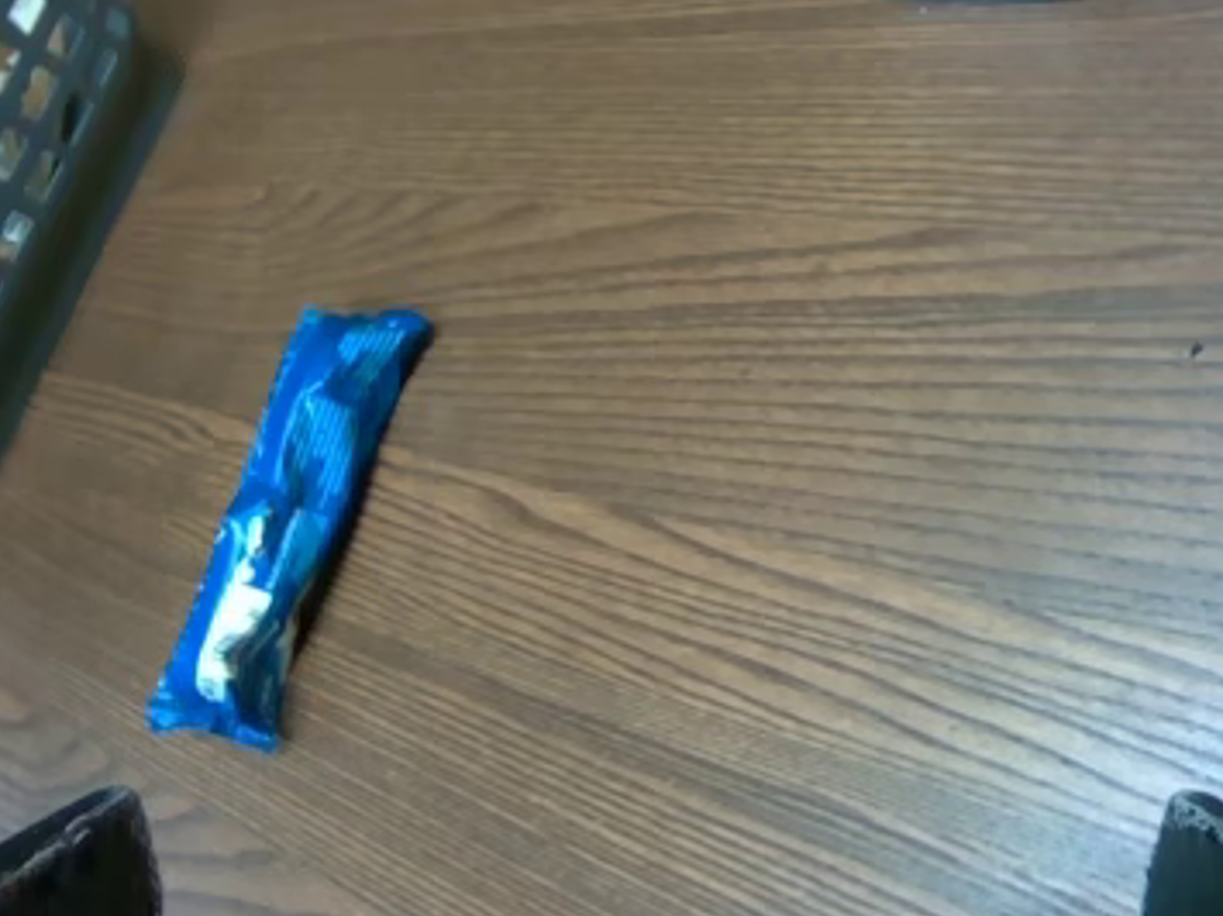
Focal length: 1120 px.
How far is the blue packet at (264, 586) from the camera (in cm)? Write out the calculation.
Actual size ≈ 18.3 cm
Endpoints: (210, 732), (366, 316)
Size in pixels = √((366 − 210)² + (732 − 316)²) = 444 px
Depth = focal length × actual size ÷ size in pixels = 1120 × 18.3 ÷ 444 = 46.2 cm
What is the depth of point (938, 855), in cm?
31.5
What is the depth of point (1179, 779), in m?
0.292
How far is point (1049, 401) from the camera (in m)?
0.343
